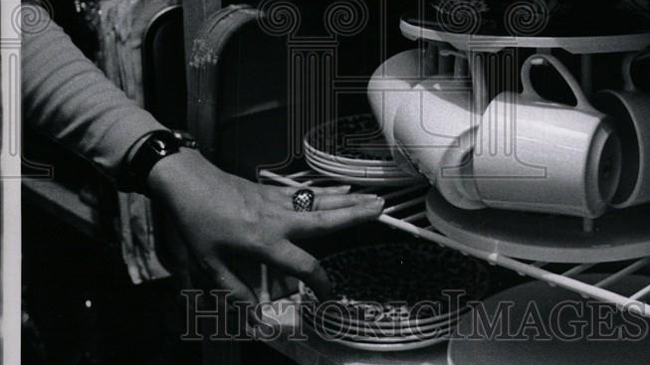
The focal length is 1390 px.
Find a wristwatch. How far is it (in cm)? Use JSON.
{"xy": [153, 155], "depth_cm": 118.9}
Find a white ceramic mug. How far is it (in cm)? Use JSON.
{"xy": [546, 150], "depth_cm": 99.3}
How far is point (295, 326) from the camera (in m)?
1.246
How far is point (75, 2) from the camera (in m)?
1.603
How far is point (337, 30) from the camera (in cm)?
135.1
